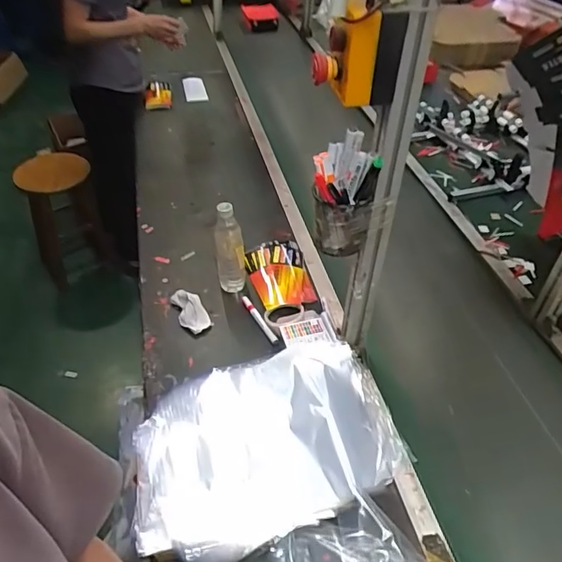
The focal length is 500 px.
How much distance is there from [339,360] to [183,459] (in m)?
0.34

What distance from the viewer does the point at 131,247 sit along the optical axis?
208.4 centimetres

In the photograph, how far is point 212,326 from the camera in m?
1.07

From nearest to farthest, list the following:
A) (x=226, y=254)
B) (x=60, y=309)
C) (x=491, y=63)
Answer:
1. (x=226, y=254)
2. (x=60, y=309)
3. (x=491, y=63)

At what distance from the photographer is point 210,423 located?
0.88 meters

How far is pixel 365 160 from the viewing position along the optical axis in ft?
2.31

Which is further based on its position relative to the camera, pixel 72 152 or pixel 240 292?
pixel 72 152

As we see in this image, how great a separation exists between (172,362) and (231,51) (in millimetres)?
1585

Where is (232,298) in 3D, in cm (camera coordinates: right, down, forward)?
(-11.0, 4.0, 113.1)

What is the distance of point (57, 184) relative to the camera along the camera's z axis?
1817 millimetres

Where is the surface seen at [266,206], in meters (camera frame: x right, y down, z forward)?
(-0.043, -0.217, 1.439)

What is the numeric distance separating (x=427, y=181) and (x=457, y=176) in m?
0.13

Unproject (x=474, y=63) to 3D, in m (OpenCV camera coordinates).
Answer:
(0.943, -1.060, 2.411)

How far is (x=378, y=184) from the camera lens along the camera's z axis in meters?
0.73

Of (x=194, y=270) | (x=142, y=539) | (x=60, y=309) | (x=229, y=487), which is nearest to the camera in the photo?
(x=142, y=539)

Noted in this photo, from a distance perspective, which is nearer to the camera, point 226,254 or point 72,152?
point 226,254

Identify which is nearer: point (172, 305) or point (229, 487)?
point (229, 487)

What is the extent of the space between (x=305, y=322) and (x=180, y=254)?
38.8 centimetres

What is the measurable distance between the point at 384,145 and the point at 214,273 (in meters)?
0.58

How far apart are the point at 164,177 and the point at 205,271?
58.2cm

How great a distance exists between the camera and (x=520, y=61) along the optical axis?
1.08 metres

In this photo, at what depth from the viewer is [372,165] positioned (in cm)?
69.2

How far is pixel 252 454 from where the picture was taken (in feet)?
2.78
